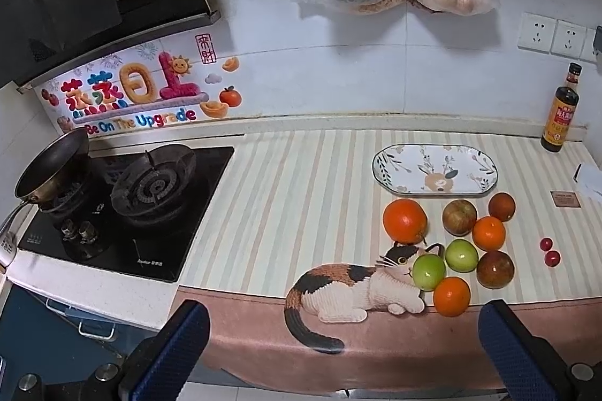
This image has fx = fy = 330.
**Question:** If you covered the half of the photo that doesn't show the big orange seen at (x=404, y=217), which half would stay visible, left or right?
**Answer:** Right.

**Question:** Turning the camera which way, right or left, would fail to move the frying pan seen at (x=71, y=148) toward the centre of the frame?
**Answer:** Right.

